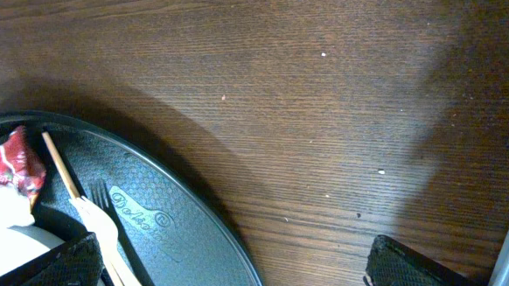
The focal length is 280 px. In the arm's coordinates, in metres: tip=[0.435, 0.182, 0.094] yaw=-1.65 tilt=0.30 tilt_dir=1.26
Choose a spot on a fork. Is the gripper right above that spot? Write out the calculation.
Fork: at (100, 190)
Going straight down, the gripper lands at: (280, 145)
Offset right in the image ≈ -0.152 m
Offset up in the image ≈ -0.058 m
Image right, in the arm's axes = (cos(yaw), sin(yaw)) = (cos(-1.65), sin(-1.65)) = (-0.079, -0.997)
Image up, in the arm's axes = (-sin(yaw), cos(yaw)) = (0.997, -0.079)
Move = offset right * image right + offset up * image up = -0.152 * (-0.079, -0.997) + (-0.058) * (0.997, -0.079) = (-0.046, 0.156) m
Goal = tip + move = (0.435, 0.182) + (-0.046, 0.156) = (0.389, 0.338) m
Distance to move = sqrt((-0.046)^2 + 0.156^2) = 0.163 m
Lined up (within 0.02 m)? 0.163 >= 0.02, so no
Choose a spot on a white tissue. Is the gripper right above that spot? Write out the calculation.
White tissue: at (8, 214)
Going straight down, the gripper lands at: (280, 145)
Offset right in the image ≈ -0.242 m
Offset up in the image ≈ -0.087 m
Image right, in the arm's axes = (cos(yaw), sin(yaw)) = (cos(-1.65), sin(-1.65)) = (-0.079, -0.997)
Image up, in the arm's axes = (-sin(yaw), cos(yaw)) = (0.997, -0.079)
Move = offset right * image right + offset up * image up = -0.242 * (-0.079, -0.997) + (-0.087) * (0.997, -0.079) = (-0.068, 0.248) m
Goal = tip + move = (0.435, 0.182) + (-0.068, 0.248) = (0.367, 0.430) m
Distance to move = sqrt((-0.068)^2 + 0.248^2) = 0.257 m
Lined up (within 0.02 m)? 0.257 >= 0.02, so no
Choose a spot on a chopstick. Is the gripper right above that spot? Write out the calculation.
Chopstick: at (63, 170)
Going straight down, the gripper lands at: (280, 145)
Offset right in the image ≈ -0.184 m
Offset up in the image ≈ -0.043 m
Image right, in the arm's axes = (cos(yaw), sin(yaw)) = (cos(-1.65), sin(-1.65)) = (-0.079, -0.997)
Image up, in the arm's axes = (-sin(yaw), cos(yaw)) = (0.997, -0.079)
Move = offset right * image right + offset up * image up = -0.184 * (-0.079, -0.997) + (-0.043) * (0.997, -0.079) = (-0.028, 0.187) m
Goal = tip + move = (0.435, 0.182) + (-0.028, 0.187) = (0.407, 0.369) m
Distance to move = sqrt((-0.028)^2 + 0.187^2) = 0.189 m
Lined up (within 0.02 m)? 0.189 >= 0.02, so no
